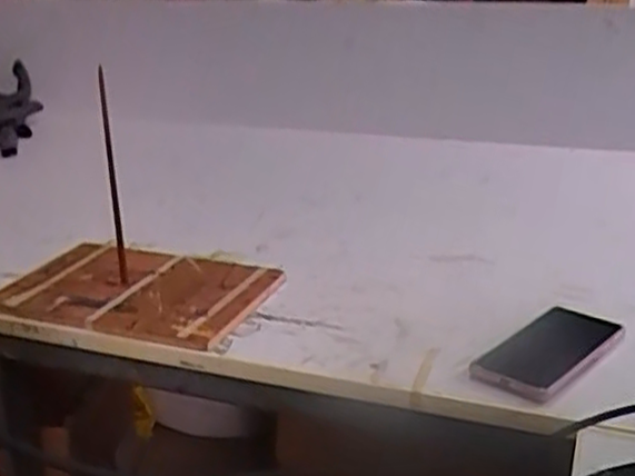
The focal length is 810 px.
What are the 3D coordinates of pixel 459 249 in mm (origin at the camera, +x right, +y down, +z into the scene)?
(183, 15, 1039)

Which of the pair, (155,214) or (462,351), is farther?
(155,214)

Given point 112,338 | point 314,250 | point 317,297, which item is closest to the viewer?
point 112,338

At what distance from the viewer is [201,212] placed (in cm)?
119.0

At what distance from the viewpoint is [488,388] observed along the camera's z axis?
27.55 inches

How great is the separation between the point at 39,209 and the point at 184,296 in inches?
28.21

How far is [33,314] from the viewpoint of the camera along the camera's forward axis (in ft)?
2.766

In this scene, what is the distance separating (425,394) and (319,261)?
360 millimetres

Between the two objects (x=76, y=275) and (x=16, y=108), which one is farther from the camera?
(x=16, y=108)

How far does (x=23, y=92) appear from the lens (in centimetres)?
187.4

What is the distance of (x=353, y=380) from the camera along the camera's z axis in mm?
730

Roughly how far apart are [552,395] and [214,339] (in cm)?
31.6

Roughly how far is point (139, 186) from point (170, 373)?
1.805 ft

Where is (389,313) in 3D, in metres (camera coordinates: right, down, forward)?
(0.076, 0.079, 0.848)

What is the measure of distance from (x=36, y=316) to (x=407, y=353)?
391 millimetres

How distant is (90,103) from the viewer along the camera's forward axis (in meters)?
1.779

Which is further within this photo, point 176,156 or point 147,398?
point 147,398

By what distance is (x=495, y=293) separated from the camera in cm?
96.5

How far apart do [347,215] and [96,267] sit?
1.667 feet

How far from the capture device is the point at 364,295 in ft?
2.946

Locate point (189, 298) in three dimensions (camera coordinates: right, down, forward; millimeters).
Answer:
(-136, 64, 857)

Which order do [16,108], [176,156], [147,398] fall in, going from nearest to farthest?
[176,156] → [147,398] → [16,108]

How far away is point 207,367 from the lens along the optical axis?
2.533ft
